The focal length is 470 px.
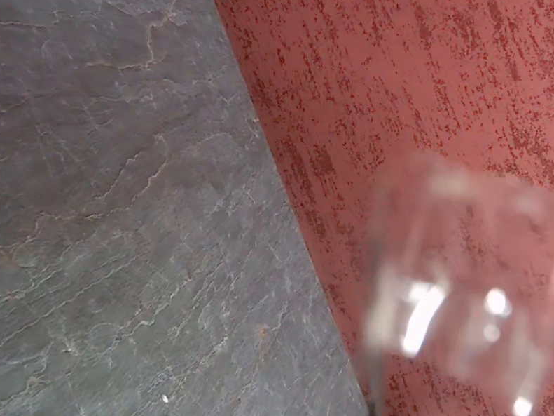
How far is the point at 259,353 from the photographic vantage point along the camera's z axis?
471 mm

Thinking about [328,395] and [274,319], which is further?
[328,395]

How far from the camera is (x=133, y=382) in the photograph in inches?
14.07

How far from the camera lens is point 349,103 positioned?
1.984 ft

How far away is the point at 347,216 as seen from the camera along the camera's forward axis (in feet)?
2.092

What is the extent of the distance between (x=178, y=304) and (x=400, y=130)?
1.088 feet

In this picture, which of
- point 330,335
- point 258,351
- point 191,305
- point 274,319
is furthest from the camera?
point 330,335

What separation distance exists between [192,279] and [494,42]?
0.402 m

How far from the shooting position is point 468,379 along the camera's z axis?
597 mm

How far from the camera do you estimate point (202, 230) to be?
460 mm

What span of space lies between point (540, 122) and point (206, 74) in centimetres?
37.8

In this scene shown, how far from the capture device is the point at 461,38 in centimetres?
52.2

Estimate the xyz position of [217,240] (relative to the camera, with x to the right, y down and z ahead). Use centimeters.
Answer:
(-5.2, 2.9, 47.3)

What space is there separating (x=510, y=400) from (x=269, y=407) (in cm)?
33.4

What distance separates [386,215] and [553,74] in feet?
0.834

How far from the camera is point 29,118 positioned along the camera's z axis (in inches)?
14.22

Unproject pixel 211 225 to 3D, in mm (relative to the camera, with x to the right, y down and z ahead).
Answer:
(-58, 16, 473)

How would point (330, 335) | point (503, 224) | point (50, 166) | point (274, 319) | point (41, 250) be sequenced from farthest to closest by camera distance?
point (330, 335), point (503, 224), point (274, 319), point (50, 166), point (41, 250)

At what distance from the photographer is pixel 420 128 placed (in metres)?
0.565

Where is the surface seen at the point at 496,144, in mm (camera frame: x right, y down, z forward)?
(261, -71, 524)

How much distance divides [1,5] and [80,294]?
0.645ft

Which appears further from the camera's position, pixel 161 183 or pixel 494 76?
pixel 494 76

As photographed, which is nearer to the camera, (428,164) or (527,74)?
(527,74)
